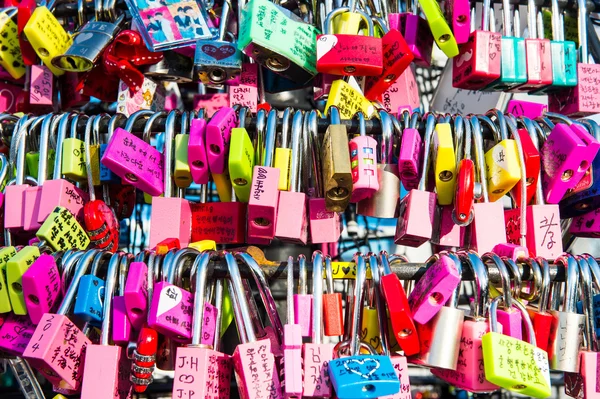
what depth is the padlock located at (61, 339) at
593mm
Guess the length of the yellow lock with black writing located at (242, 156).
56mm
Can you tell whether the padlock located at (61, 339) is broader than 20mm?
yes
